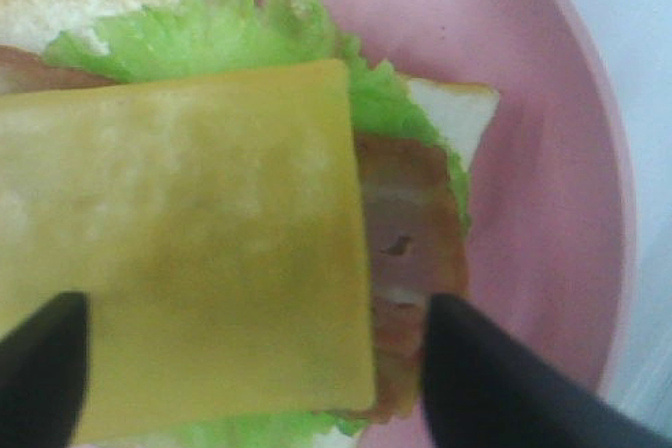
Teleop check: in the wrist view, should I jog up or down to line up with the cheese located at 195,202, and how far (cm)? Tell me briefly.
A correction of 1.9 cm up.
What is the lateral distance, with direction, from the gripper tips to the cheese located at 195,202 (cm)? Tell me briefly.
Just about 1.2 cm to the left.
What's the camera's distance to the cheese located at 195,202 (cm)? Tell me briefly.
That's 13.1 cm.
